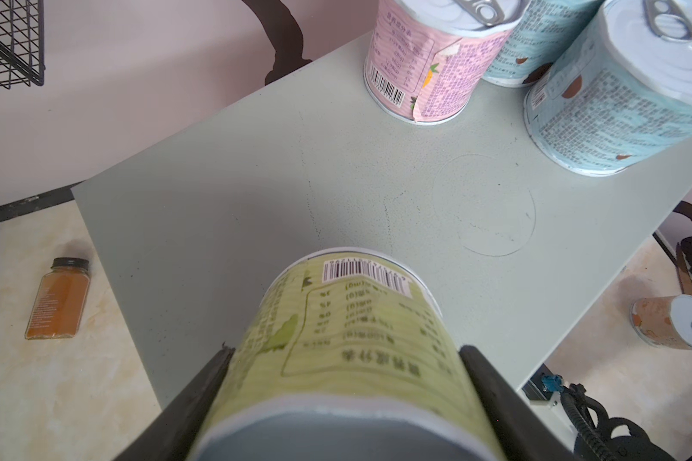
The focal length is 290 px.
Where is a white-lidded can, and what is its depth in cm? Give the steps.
Location: (453, 3)
Opposite edges: (376, 24), (500, 46)
Span in the image = sqrt((500 - 376)^2 + (46 - 24)^2) = 126 px
Actual span: about 6.3 cm
Depth = focal length * actual span / span in the image = 290 * 6.3 / 126 = 14.5 cm
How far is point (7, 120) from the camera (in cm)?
40.4
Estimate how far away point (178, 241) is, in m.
0.149
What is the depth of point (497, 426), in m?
0.068
